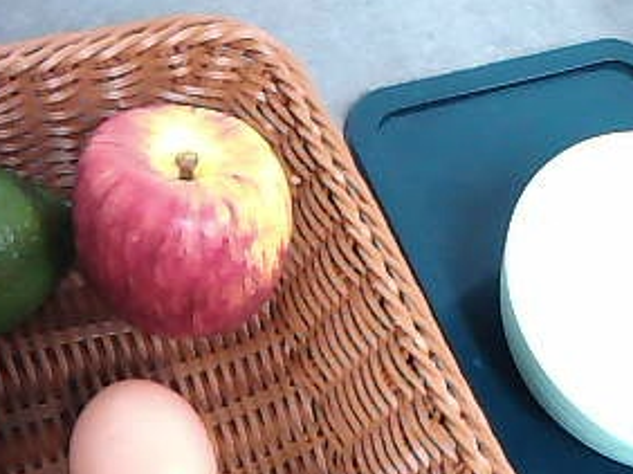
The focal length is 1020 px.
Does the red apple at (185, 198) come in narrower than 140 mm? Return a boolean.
true
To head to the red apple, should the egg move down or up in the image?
up
